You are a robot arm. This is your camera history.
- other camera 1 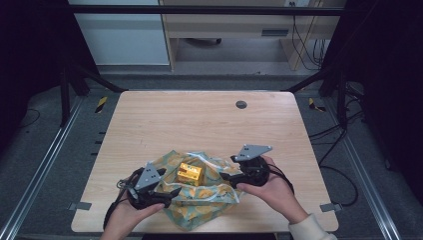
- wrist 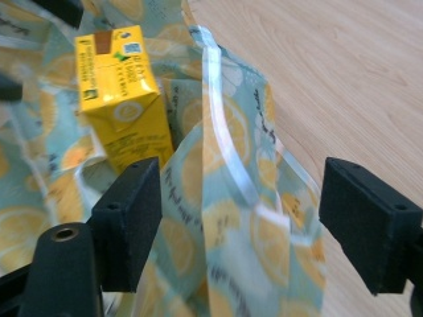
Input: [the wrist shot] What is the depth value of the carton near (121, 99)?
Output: 0.145 meters.
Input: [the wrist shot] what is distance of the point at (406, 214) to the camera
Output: 0.065 meters.
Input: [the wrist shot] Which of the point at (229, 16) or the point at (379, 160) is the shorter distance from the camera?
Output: The point at (379, 160).
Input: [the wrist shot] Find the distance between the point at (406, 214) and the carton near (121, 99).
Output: 0.128 meters.
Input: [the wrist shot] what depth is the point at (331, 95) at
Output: 0.289 meters.
